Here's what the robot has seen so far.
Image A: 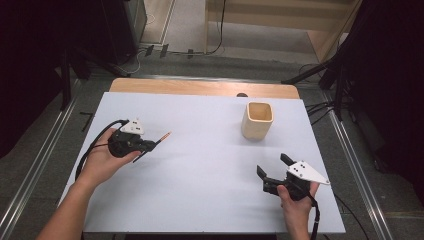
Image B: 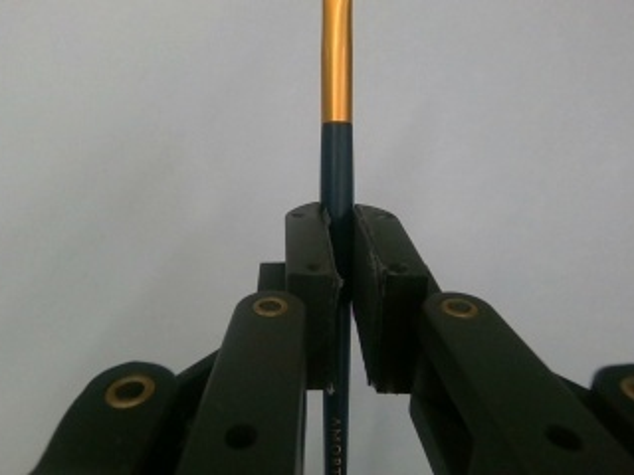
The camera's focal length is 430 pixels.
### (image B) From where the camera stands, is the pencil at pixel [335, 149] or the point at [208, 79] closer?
The pencil at pixel [335, 149].

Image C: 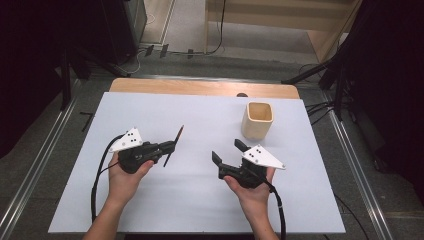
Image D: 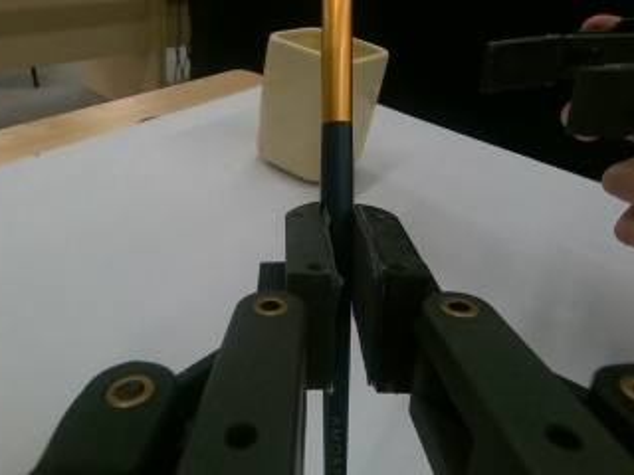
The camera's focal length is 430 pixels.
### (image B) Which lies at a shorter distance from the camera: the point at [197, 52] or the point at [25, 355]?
The point at [25, 355].

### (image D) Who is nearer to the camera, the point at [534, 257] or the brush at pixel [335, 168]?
The brush at pixel [335, 168].

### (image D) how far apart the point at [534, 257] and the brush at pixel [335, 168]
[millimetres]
Approx. 314 millimeters.

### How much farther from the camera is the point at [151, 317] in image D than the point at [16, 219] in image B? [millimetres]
63 millimeters.

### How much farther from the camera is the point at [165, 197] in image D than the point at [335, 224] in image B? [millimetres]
236 millimeters.

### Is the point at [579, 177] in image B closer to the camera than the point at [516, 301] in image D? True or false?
True.

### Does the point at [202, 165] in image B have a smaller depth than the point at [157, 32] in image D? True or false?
True.

